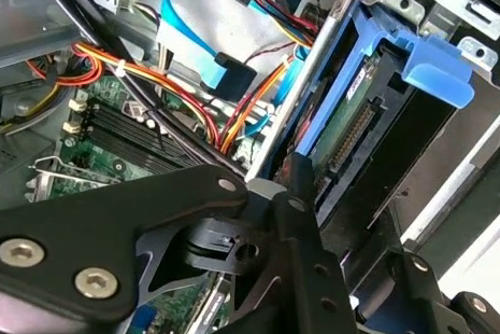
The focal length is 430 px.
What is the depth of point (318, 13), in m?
0.277
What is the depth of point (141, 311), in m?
0.442
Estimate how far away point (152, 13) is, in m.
0.274
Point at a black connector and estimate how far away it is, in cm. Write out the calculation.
Position in the image: (237, 79)
Edges: (219, 97), (238, 60)
Size in the image = √((238 − 219)² + (97 − 60)²) = 42 px
True size ≈ 1.4 cm
Depth = focal length × true size / size in the image = 430 × 1.4 / 42 = 14.3 cm
